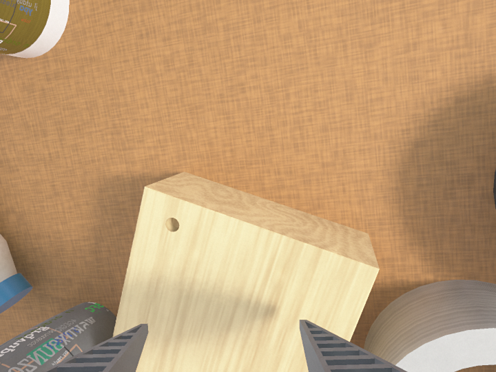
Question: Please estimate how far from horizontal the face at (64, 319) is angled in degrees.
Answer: ~82°

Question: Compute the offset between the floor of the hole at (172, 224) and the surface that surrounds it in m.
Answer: ~0.007 m

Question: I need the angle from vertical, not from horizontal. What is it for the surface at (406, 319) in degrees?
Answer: ~0°

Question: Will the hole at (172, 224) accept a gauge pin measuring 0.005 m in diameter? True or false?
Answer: true

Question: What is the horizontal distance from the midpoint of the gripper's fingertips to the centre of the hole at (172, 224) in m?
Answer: ~0.050 m

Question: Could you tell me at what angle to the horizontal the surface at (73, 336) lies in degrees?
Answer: ~83°

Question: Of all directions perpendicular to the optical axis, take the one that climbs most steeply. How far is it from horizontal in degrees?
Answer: ~17°

